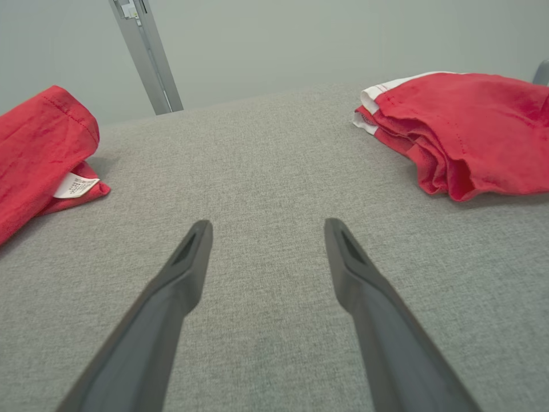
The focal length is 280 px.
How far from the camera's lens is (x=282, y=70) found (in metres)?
0.682

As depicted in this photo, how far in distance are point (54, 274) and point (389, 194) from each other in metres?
0.249

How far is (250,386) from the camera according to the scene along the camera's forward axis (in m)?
0.135

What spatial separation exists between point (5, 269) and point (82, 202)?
74 mm

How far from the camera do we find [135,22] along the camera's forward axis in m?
0.568

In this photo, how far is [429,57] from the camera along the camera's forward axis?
2.319ft

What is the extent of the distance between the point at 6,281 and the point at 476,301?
30.4 centimetres

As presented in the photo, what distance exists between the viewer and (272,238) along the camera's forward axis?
0.193 metres

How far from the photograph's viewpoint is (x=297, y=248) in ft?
0.609

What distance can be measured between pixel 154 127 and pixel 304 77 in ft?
1.530

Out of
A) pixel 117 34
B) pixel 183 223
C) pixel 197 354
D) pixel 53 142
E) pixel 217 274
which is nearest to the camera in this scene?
pixel 197 354

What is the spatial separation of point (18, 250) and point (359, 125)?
323mm

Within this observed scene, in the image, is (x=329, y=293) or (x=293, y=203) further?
(x=293, y=203)

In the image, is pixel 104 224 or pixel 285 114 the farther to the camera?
pixel 285 114

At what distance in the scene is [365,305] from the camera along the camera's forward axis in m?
0.074

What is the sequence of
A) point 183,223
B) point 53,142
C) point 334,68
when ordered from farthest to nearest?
point 334,68, point 53,142, point 183,223

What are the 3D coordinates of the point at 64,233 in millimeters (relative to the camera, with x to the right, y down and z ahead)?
(-168, 22, 212)

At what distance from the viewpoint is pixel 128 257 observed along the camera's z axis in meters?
0.191

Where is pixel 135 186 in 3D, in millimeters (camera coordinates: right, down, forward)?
(-128, -17, 249)

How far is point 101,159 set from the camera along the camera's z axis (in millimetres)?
298

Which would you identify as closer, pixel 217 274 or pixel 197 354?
pixel 197 354

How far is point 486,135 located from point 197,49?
61.6cm

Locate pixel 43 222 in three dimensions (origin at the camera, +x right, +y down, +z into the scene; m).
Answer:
(-0.197, 0.015, 0.224)
